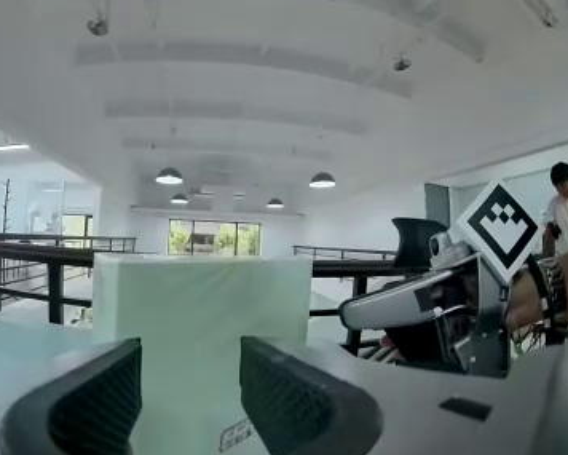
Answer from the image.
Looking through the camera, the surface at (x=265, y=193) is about 742.6 centimeters away.
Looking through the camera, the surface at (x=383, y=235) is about 554.2 centimeters away.
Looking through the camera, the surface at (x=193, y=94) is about 381.8 centimeters away.
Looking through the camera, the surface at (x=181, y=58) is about 278.6 centimeters away.
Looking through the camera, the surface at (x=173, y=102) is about 391.2 centimeters away.
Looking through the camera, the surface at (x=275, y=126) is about 507.0 centimeters away.
